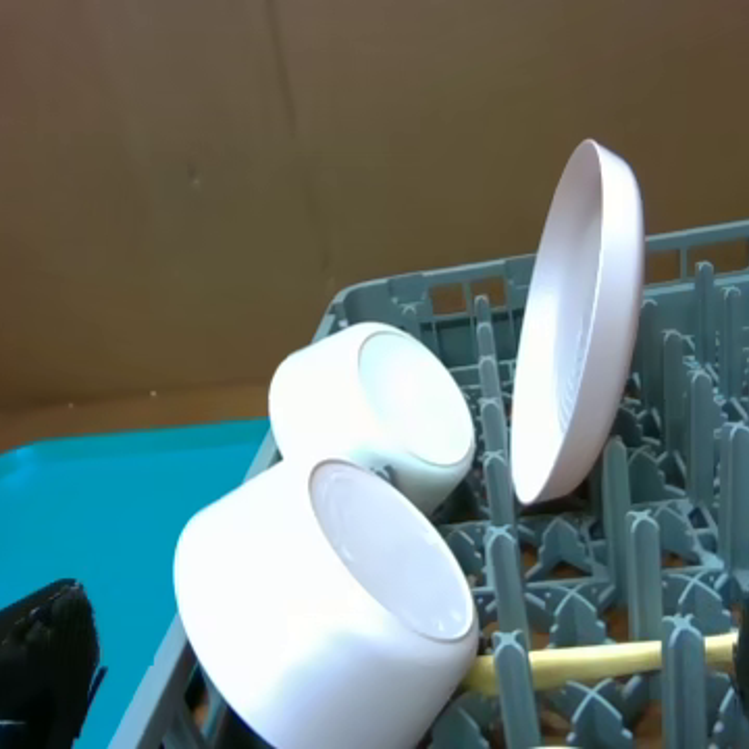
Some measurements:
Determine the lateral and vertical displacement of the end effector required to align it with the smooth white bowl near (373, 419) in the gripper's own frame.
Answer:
Left 2.1 cm, down 8.2 cm
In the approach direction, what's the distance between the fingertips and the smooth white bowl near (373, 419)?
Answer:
21.0 cm
